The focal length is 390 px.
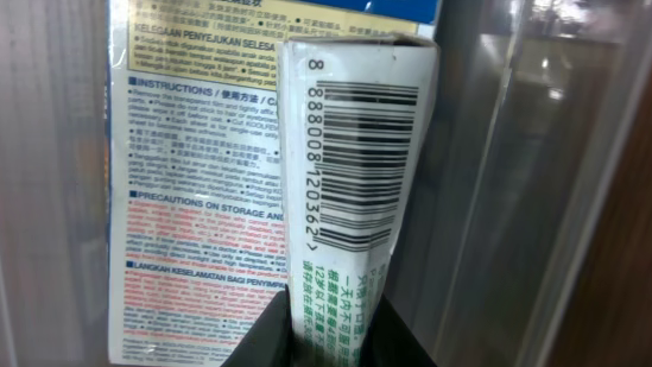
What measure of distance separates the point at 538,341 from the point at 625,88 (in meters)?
0.129

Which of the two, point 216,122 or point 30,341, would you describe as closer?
point 216,122

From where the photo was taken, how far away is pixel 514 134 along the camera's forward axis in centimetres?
16.2

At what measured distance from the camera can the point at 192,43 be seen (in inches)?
4.67

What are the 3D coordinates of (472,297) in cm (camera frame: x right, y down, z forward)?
(7.1, 5.6, 18.7)

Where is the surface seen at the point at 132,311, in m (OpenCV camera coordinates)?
(-0.075, 0.050, 0.149)

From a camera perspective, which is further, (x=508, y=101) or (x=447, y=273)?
(x=447, y=273)

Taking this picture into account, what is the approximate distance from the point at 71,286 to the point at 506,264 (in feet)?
0.663

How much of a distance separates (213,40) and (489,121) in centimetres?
11.3

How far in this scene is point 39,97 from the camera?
0.488 feet

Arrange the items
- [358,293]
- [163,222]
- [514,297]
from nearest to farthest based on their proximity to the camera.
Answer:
1. [358,293]
2. [163,222]
3. [514,297]

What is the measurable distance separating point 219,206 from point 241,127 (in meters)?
0.030

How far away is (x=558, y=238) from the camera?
0.587 feet

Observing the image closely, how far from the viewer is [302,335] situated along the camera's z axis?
0.239 feet

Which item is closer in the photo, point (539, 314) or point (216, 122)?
point (216, 122)

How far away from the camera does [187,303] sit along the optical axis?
0.148 meters

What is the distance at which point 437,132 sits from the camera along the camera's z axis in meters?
0.160

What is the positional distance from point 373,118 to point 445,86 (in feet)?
0.366

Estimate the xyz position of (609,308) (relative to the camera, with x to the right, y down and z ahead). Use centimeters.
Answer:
(14.4, 6.3, 19.3)

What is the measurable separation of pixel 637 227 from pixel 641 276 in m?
0.028

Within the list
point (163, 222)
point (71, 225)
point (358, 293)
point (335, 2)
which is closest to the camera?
point (358, 293)

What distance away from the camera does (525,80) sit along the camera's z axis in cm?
15.4

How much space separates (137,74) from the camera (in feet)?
0.402
